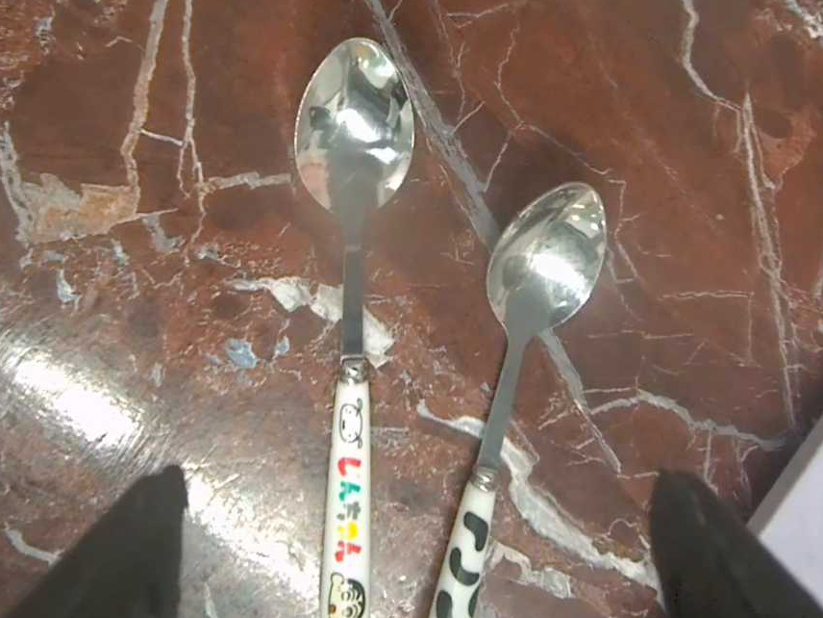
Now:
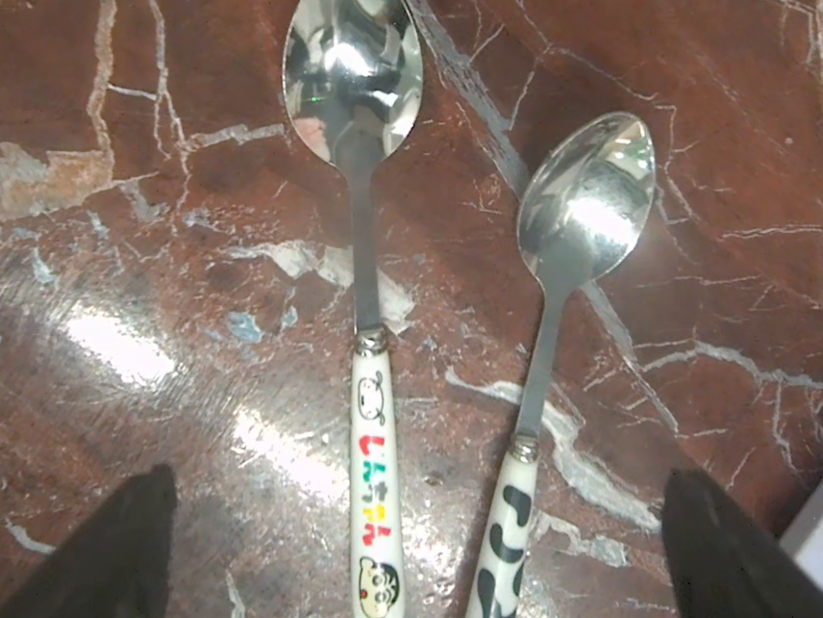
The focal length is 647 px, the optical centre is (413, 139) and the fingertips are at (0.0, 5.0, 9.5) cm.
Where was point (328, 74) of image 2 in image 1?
[334, 134]
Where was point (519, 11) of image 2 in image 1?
[497, 91]
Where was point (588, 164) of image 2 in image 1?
[550, 225]
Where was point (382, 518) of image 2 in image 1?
[353, 536]
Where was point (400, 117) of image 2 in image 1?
[393, 175]
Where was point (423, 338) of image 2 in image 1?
[399, 372]
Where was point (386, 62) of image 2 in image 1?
[387, 127]
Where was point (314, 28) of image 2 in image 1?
[330, 95]
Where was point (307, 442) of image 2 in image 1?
[289, 463]
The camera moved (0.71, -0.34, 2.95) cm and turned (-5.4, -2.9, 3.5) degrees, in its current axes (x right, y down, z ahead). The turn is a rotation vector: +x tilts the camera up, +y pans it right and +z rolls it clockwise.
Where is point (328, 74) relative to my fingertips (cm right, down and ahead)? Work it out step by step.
Same point in image 1: (334, 134)
Lens distortion: small
Corrected for the turn = (334, 134) rotated by (5.4, 2.9, -3.5) degrees = (365, 77)
Parallax in x = 365 - 328 = 37 px
Pixels from centre = 365 - 413 = -48 px
Depth = (focal length * move right - pixels from centre * move ahead) / parallax = (647 * 0.71 - (-48) * 2.95) / 37 = (459.37 - (-141.6)) / 37 = 600.97 / 37 = 16.2 cm
Right of the camera = (x - centre x) * depth / focal length = (328 - 413) * 16.2 / 647 = -2.1 cm
Down from the camera = (y - centre y) * depth / focal length = (74 - 139) * 16.2 / 647 = -1.6 cm
Offset = (right, down, depth) - fingertips = (-2.1, -1.6, 16.2) - (0.0, 5.0, 9.5) = (-2.1, -6.6, 6.7) cm
Between the fingers? no
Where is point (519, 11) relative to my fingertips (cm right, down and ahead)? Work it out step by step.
Same point in image 1: (497, 91)
Lens distortion: small, but non-square pixels can throw off triangulation
Depth: about 18.5 cm
Right of the camera: about 3.0 cm
Down from the camera: about -3.4 cm
Offset = (right, down, depth) - fingertips = (3.0, -3.4, 18.5) - (0.0, 5.0, 9.5) = (3.0, -8.4, 9.0) cm
Between the fingers? no
